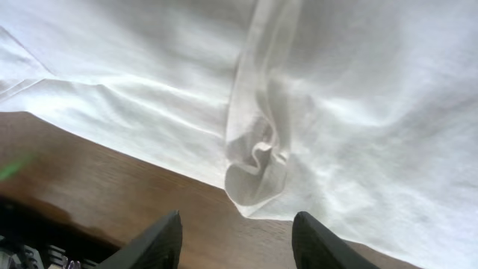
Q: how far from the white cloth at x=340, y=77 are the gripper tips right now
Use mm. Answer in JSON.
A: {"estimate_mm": 84}
